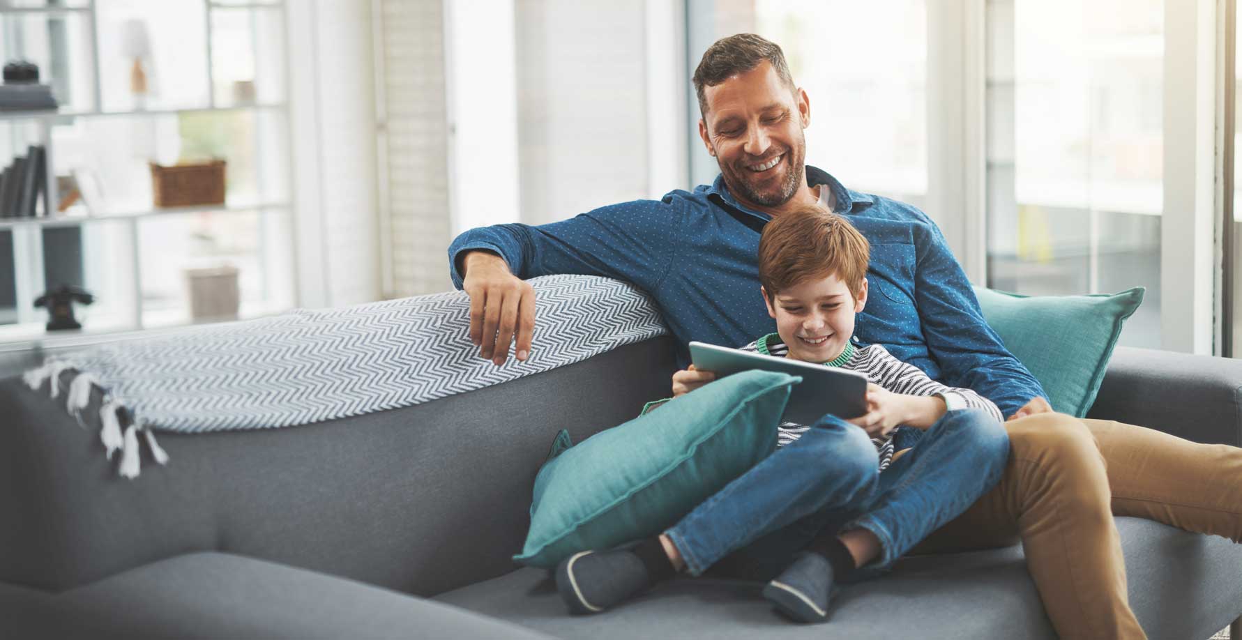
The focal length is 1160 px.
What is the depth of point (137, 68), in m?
4.461
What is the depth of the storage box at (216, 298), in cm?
464.1
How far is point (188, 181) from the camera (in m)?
4.543
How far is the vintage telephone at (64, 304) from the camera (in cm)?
429.3
